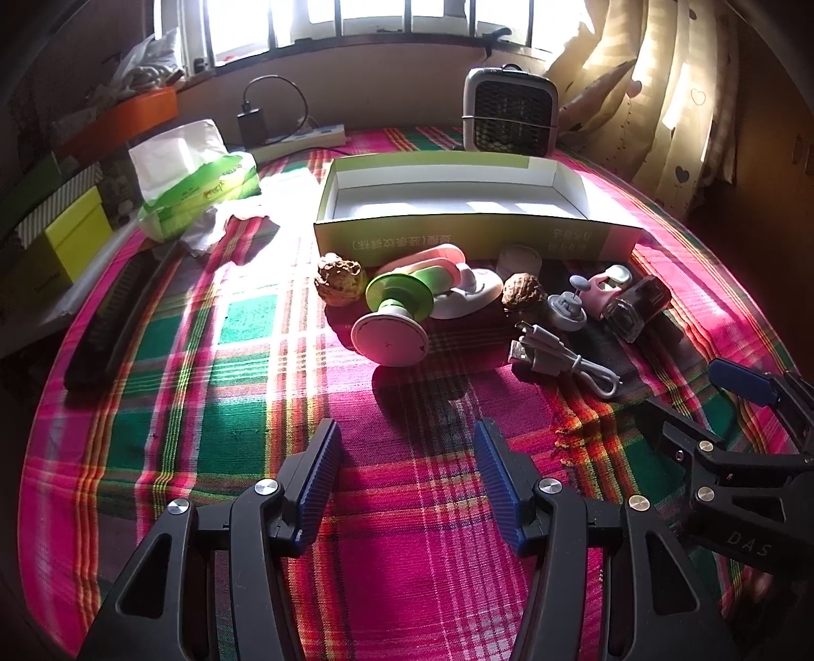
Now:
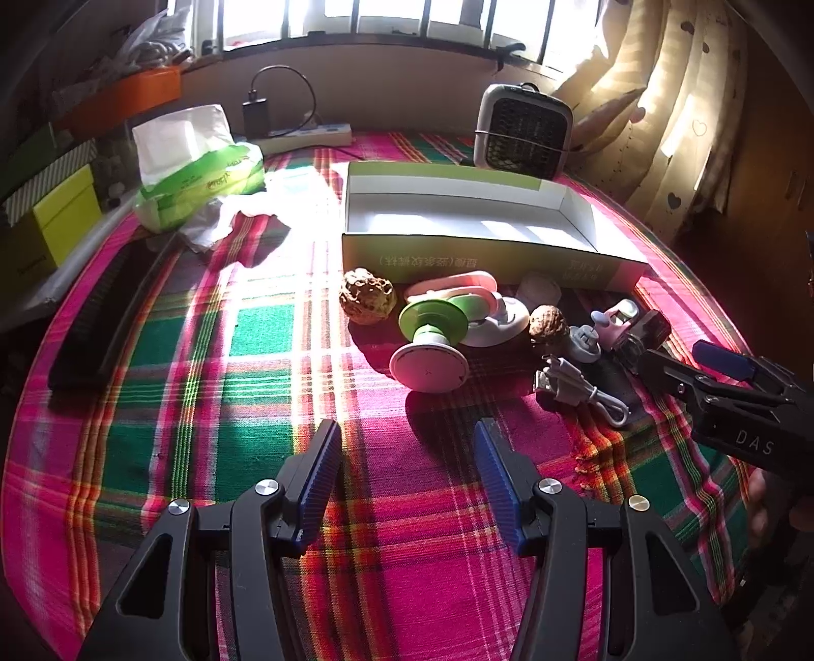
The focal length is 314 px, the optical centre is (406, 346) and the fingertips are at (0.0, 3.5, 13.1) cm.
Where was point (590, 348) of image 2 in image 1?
[572, 315]
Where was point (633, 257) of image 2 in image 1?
[626, 224]
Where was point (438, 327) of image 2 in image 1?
[399, 300]
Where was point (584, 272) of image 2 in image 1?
[570, 241]
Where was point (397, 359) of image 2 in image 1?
[356, 332]
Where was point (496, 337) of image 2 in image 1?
[465, 308]
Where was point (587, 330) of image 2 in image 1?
[568, 297]
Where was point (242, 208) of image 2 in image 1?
[235, 212]
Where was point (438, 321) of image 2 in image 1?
[400, 295]
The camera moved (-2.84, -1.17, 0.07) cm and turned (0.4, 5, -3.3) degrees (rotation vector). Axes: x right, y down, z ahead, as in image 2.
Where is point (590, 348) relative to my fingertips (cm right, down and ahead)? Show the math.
Match in image 1: (572, 315)
Lens distortion: too large to triangulate
Depth by eye ≈ 15.4 cm
Right of the camera ≈ 10.3 cm
Down from the camera ≈ 0.1 cm
From the fingertips = (right, down, depth) - fingertips = (10.3, 0.1, 15.4) - (0.0, 3.5, 13.1) = (10.3, -3.4, 2.3) cm
Between the fingers? no
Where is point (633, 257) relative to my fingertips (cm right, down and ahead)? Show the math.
Match in image 1: (626, 224)
Lens distortion: too large to triangulate
Depth by eye ≈ 20.8 cm
Right of the camera ≈ 19.3 cm
Down from the camera ≈ -7.5 cm
From the fingertips = (right, down, depth) - fingertips = (19.3, -7.5, 20.8) - (0.0, 3.5, 13.1) = (19.3, -11.0, 7.7) cm
Between the fingers? no
